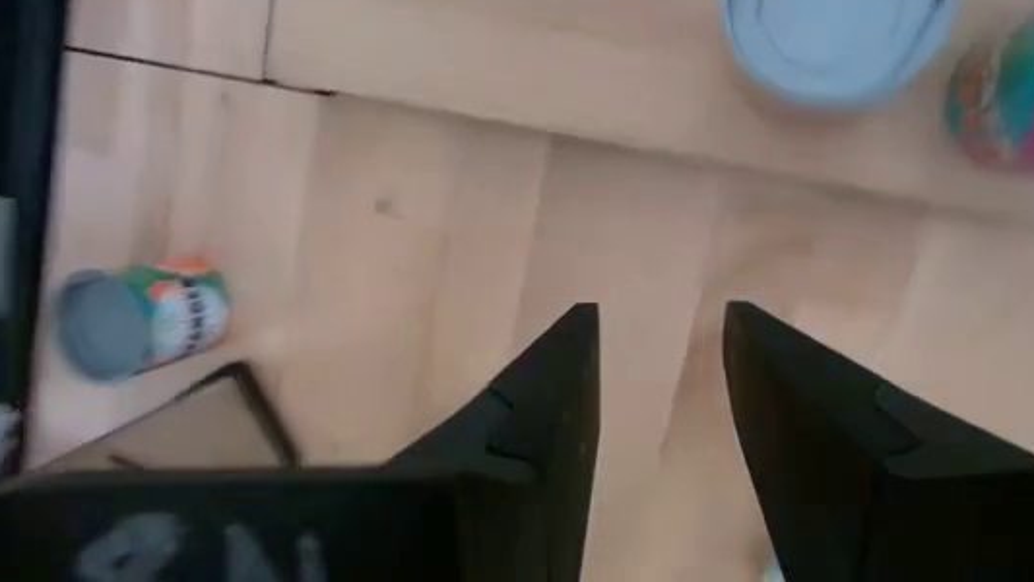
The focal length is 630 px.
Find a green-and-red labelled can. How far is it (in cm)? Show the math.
Position in the image: (140, 313)
Opposite edges: (136, 266), (151, 370)
Span in pixels = sqrt((151 - 136)^2 + (370 - 266)^2) = 105 px
Real span: about 5.7 cm
Depth = focal length * real span / span in pixels = 630 * 5.7 / 105 = 34.2 cm
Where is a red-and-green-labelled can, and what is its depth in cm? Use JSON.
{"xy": [1000, 117], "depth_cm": 20.3}
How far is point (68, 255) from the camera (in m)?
0.41
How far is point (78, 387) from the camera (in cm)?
41.6
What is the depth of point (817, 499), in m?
0.07
